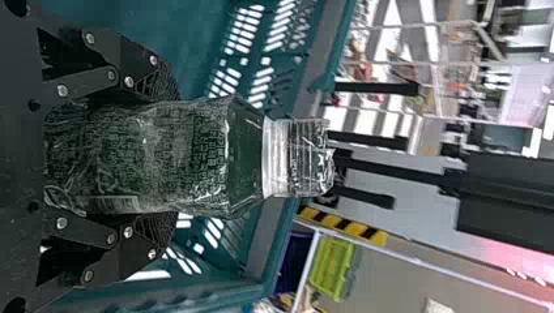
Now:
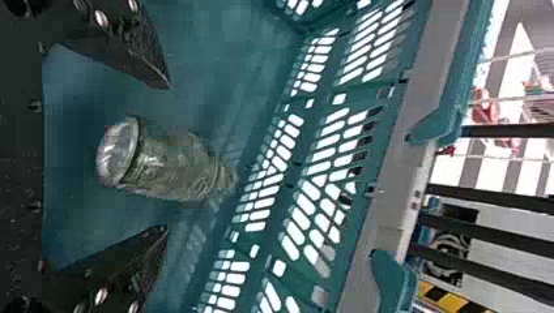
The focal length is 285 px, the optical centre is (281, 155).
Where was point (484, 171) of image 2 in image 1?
[360, 119]
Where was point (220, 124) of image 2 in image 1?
[173, 73]
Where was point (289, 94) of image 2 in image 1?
[224, 51]
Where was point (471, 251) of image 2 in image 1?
[346, 180]
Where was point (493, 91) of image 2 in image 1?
[369, 55]
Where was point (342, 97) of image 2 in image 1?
[268, 60]
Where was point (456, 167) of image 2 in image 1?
[341, 116]
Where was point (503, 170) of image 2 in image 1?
[373, 118]
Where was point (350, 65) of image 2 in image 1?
[273, 38]
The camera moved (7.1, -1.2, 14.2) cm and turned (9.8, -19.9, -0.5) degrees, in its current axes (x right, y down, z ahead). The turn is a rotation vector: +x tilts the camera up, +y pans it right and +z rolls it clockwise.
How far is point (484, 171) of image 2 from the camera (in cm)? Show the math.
Same point in image 1: (360, 119)
Lens distortion: small
Without the rotation = (360, 119) rotated by (-9.8, 19.9, 0.5) degrees = (483, 168)
Shift in y = 168 - 171 = -3 px, too small to triangulate
Depth ≈ 244.3 cm
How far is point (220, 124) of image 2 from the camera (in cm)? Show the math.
Same point in image 1: (173, 73)
Lens distortion: small
Without the rotation = (173, 73) rotated by (-9.8, 19.9, 0.5) degrees = (279, 127)
Shift in x = 279 - 220 = 59 px
Pixels from centre = 279 - 281 = -2 px
Depth = (focal length · move right - pixels from centre · move ahead) / shift = (285 · 7.1 - (-2) · 14.2) / 59 = (2023.5 - (-28.4)) / 59 = 2051.9 / 59 = 34.8 cm
